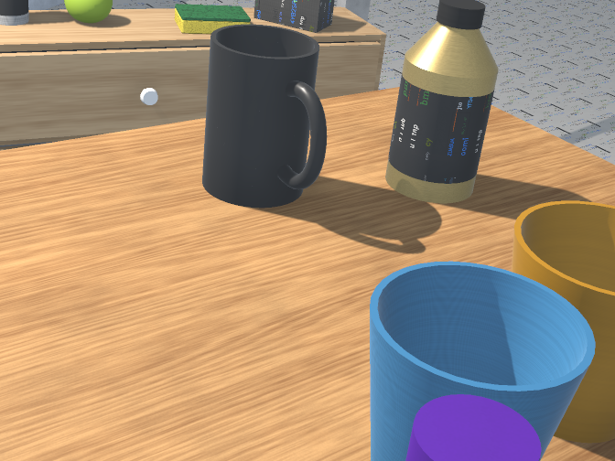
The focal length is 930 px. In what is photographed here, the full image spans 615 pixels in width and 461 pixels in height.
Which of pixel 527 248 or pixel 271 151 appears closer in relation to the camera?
pixel 527 248

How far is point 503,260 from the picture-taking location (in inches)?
22.42

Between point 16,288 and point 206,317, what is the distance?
3.93 inches

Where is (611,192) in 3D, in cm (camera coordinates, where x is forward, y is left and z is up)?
(67.8, -22.4, 2.8)

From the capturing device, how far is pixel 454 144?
610 millimetres

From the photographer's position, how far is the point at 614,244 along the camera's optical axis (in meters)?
0.45

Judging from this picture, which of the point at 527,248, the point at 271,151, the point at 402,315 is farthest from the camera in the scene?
the point at 271,151

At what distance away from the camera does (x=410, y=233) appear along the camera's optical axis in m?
0.59

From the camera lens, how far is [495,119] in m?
0.79

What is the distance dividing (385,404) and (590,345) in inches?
3.09

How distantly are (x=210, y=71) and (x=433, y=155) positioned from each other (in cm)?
15.6

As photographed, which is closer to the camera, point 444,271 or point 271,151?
point 444,271

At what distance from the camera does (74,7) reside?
1474 mm

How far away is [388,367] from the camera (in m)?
0.33

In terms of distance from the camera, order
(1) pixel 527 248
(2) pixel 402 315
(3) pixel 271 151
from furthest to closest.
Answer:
(3) pixel 271 151 → (1) pixel 527 248 → (2) pixel 402 315

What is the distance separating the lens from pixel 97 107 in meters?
1.47

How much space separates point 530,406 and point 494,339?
7.3 centimetres

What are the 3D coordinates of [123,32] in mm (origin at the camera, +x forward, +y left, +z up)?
(1490, 292, 315)

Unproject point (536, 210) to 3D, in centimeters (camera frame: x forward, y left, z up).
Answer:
(43.6, -10.8, 0.9)

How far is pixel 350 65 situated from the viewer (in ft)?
5.36

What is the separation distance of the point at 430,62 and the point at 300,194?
0.12 m

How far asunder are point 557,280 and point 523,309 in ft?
0.07
